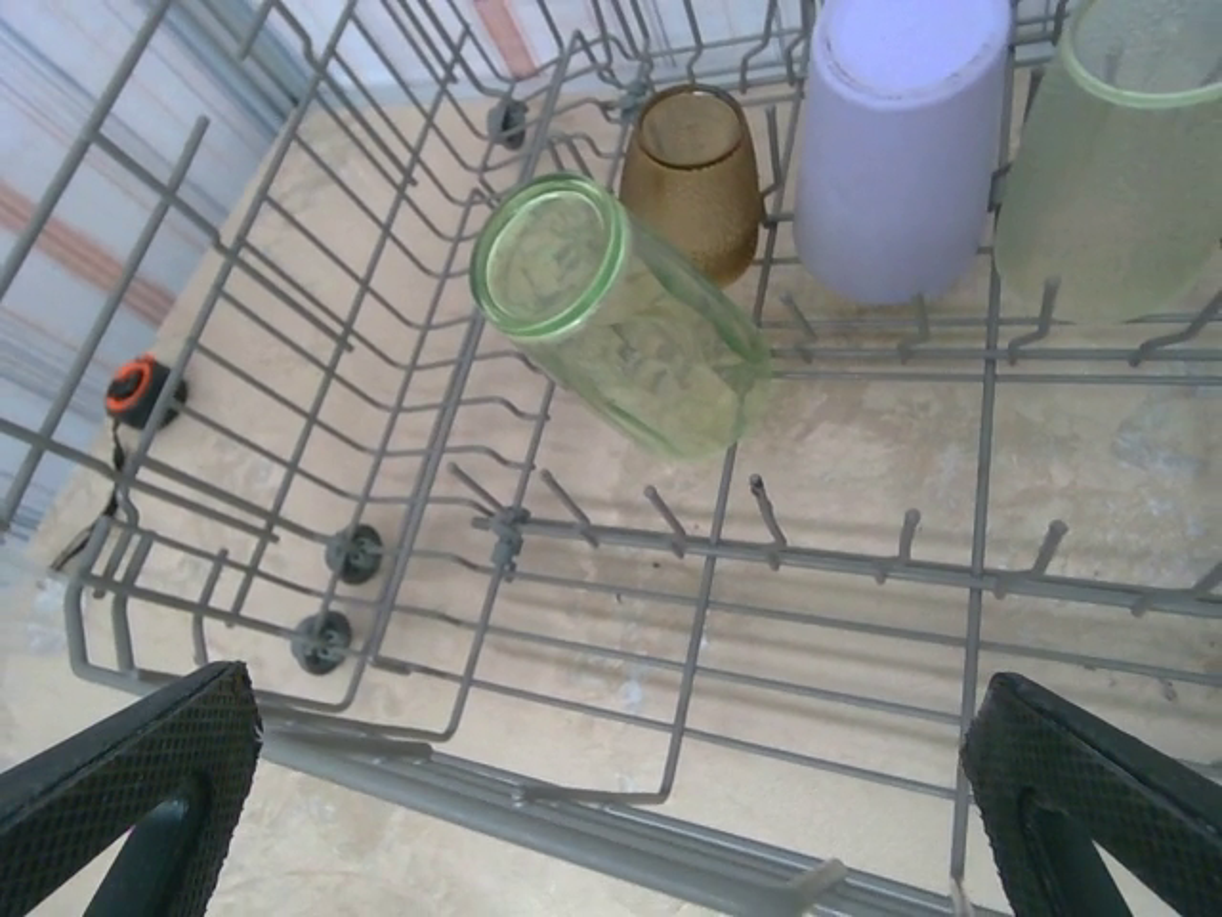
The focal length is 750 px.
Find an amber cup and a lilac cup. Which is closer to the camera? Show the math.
Amber cup: at (694, 176), depth ≈ 32.2 cm
Lilac cup: at (898, 144), depth ≈ 25.3 cm
Compare the depths: 25.3 < 32.2
Closer to the camera: lilac cup
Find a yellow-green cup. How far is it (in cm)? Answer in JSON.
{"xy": [621, 316], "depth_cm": 25.7}
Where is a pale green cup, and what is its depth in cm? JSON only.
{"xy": [1129, 163], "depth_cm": 23.7}
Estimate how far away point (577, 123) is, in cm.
54.9
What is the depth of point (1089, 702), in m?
0.292
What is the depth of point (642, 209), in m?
0.343
